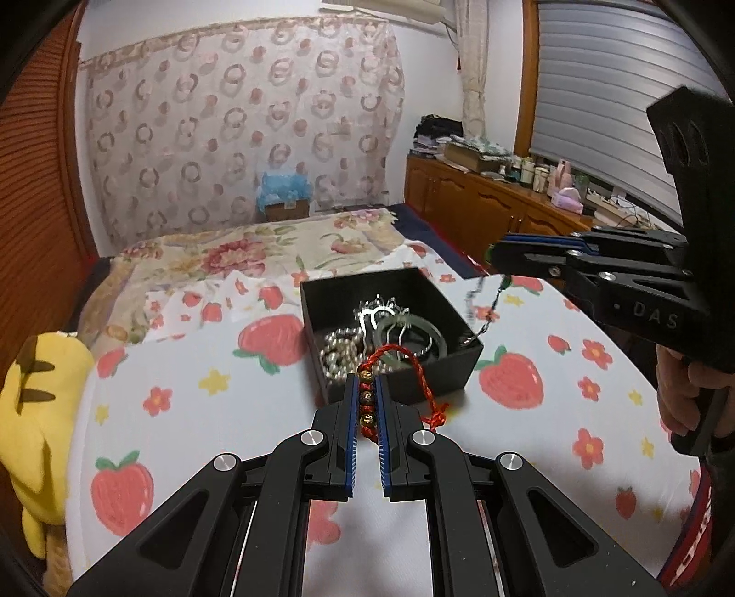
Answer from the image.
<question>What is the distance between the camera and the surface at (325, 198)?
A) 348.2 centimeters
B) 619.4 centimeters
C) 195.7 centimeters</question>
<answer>C</answer>
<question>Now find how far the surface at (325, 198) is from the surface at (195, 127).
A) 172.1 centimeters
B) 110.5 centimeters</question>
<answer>B</answer>
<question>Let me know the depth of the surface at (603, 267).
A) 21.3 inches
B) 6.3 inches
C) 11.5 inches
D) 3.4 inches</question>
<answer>D</answer>
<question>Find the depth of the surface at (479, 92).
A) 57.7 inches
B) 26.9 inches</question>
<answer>A</answer>
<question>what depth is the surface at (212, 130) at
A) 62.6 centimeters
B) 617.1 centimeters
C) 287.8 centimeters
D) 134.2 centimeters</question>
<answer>D</answer>
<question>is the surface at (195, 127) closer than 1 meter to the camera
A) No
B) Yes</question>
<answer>A</answer>
